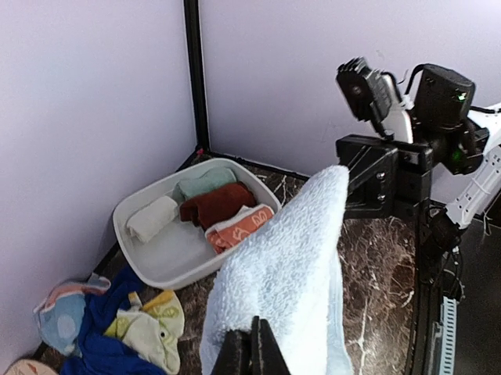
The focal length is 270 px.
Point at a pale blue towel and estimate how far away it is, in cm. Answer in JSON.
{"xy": [282, 279], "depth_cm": 12.0}
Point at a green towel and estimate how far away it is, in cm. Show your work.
Position in the image: (221, 176)
Edges: (173, 194), (232, 172)
Size in the image = √((232 - 173)² + (194 - 172)²) = 63 px
True size ≈ 16.7 cm
Depth = focal length × true size / size in the image = 270 × 16.7 / 63 = 71.6 cm
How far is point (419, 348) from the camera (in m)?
0.408
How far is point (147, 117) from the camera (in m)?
0.643
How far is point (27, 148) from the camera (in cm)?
35.5
